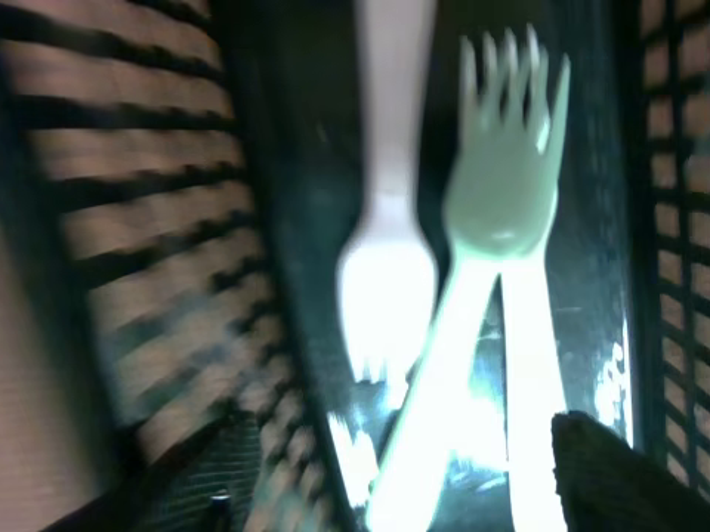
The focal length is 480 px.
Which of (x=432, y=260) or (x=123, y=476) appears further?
(x=432, y=260)

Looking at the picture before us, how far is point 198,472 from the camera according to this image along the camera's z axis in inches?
3.14

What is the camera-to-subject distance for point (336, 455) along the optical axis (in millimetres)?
157

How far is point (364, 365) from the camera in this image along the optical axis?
0.489ft

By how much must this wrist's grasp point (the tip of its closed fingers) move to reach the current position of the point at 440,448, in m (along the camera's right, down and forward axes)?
(0.019, 0.025, 0.059)

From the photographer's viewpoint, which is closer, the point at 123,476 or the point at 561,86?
the point at 123,476

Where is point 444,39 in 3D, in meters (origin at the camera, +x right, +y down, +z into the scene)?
(0.024, -0.060, 0.124)

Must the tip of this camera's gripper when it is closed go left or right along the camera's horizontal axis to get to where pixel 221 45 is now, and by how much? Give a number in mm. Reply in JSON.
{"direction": "left", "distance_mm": 44}

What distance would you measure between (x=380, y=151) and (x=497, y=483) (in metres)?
0.114

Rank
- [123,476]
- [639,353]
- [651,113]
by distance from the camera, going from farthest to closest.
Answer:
[639,353] > [651,113] > [123,476]

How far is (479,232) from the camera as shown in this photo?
0.134 meters

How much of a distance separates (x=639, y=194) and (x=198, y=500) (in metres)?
0.126

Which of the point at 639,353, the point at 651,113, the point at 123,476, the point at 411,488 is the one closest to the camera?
the point at 123,476

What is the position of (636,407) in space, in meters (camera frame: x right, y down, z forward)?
(0.088, 0.044, 0.141)

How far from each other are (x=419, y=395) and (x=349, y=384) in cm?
2.2

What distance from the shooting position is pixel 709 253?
10.1 centimetres

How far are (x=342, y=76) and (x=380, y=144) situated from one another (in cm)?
2.1

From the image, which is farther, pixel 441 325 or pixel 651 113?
pixel 441 325

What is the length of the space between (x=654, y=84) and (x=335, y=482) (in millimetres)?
148

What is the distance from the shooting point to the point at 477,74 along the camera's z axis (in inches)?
4.93

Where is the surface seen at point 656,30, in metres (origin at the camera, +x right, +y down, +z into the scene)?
(0.072, -0.057, 0.108)

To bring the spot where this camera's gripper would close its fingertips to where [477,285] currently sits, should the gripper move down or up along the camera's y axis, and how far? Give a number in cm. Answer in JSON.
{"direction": "up", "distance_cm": 2.8}

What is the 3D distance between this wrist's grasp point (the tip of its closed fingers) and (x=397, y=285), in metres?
0.055

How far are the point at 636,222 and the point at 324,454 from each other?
117mm

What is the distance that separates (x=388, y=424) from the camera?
0.153 m

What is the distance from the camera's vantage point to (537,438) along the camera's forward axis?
149mm

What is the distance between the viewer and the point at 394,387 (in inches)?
5.89
